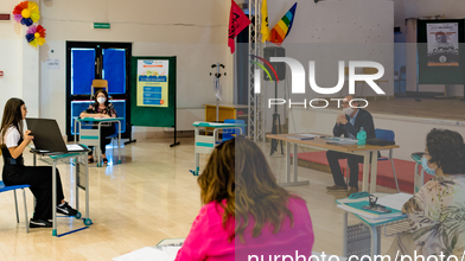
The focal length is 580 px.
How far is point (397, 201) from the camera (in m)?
2.924
